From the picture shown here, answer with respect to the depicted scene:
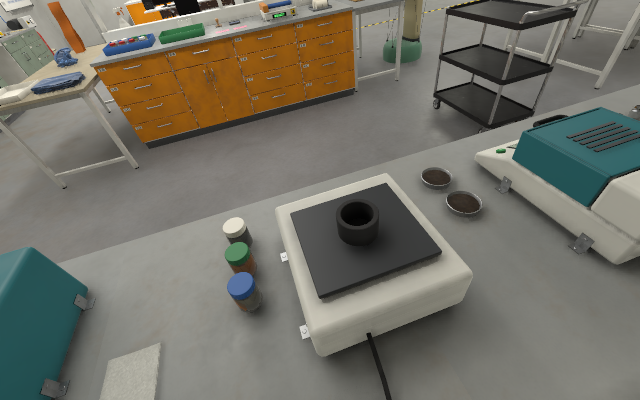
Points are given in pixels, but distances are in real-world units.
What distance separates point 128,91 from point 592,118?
318.8 cm

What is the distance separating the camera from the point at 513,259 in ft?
1.873

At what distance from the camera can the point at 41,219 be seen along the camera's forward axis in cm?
236.7

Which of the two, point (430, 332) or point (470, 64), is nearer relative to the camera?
point (430, 332)

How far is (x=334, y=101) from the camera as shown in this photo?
3.297m

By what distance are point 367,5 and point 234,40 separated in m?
1.391

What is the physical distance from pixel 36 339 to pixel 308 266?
0.498 metres

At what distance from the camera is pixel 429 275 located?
450 millimetres

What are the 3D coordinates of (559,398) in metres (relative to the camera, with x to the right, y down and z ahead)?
(0.347, 0.287, 0.404)

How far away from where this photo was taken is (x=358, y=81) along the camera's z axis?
11.937ft

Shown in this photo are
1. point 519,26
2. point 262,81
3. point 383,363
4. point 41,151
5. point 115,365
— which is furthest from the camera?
point 41,151

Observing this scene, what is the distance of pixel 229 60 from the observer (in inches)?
105.24

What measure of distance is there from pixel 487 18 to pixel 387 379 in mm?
2416

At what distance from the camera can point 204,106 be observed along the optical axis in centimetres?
286.5

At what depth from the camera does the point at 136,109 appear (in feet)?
8.836

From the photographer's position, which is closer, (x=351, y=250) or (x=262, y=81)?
(x=351, y=250)

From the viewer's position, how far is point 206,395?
0.465 m

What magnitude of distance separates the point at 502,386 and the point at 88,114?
5343mm

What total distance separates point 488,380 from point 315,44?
3.034 metres

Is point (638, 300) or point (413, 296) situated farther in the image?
point (638, 300)

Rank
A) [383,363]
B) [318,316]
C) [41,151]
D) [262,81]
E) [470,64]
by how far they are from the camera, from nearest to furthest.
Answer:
[318,316], [383,363], [470,64], [262,81], [41,151]

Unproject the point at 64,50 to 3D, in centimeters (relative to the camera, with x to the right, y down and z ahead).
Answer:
(-259.1, -151.6, 283.0)

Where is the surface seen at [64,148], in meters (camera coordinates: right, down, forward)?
(-3.037, -0.612, 3.319)
